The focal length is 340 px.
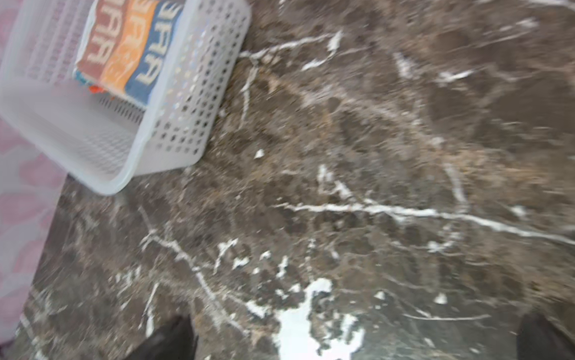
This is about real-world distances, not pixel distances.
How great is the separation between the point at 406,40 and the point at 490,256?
19.3cm

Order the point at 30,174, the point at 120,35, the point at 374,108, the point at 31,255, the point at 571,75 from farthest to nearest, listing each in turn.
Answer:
the point at 31,255, the point at 30,174, the point at 120,35, the point at 374,108, the point at 571,75

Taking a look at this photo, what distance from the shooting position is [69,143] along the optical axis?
43.9 cm

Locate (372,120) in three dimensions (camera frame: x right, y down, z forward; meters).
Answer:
(0.083, -0.054, 0.311)

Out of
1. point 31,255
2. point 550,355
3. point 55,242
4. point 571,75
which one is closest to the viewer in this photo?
point 550,355

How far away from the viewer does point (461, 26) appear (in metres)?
0.266

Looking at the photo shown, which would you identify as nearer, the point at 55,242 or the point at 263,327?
the point at 263,327

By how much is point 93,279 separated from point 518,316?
20.83 inches

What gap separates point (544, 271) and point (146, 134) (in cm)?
34.2

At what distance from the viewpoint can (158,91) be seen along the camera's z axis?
0.326 meters

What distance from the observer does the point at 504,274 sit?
0.774 feet

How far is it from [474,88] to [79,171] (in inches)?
15.07

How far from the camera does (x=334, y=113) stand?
337mm

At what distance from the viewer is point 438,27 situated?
0.915 ft

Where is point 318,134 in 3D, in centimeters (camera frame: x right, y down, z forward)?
(3.4, -4.4, 34.6)

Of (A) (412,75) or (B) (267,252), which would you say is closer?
(A) (412,75)

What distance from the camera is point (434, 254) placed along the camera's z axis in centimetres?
26.9

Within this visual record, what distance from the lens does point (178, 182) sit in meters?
0.464

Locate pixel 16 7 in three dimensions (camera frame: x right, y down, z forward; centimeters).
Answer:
(-39.2, -24.4, 56.5)

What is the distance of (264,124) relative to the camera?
390 mm

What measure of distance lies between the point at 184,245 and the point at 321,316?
0.646 feet

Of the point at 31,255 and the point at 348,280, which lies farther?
the point at 31,255

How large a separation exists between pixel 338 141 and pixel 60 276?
0.486 metres
